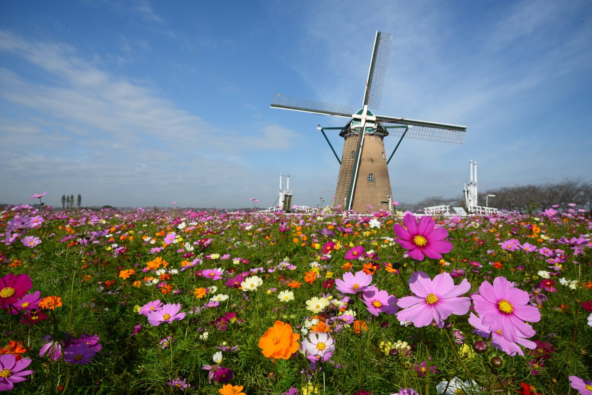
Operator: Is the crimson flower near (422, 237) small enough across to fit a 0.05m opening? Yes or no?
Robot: No
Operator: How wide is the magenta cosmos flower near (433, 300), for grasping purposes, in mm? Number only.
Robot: 81
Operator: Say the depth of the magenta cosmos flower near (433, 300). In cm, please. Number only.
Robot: 31.5
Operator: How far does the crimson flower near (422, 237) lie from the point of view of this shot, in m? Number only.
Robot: 0.348
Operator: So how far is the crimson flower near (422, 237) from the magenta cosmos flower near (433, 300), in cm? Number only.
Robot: 6.8
